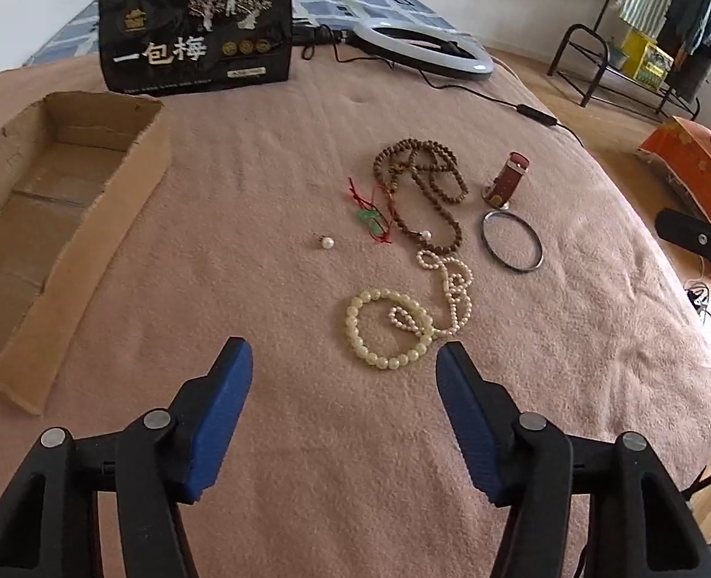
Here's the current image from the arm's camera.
1. Looking at this photo, what's the depth of pixel (499, 90) in centimeters? Don't use digits.
fifty-three centimetres
2. Tell me whether pixel (132, 191) is closer to the camera than pixel (501, 451).
nope
3. Can you tell if pixel (606, 108) is more than 110 centimetres away from the camera?
yep
4. I need to know which of pixel (367, 496) and pixel (285, 552) is farther from the camera.
pixel (367, 496)
5. Need depth of pixel (224, 476) from the camera. Give it in centimeters. Don't use digits.
eighteen centimetres
6. Tell me how far it is between pixel (224, 476) and pixel (501, 451). Give it in centimeters. Don't use digits.
seventeen centimetres
7. distance from pixel (606, 108) to pixel (367, 496) in centimeters? Don't use digits.
two hundred thirty centimetres
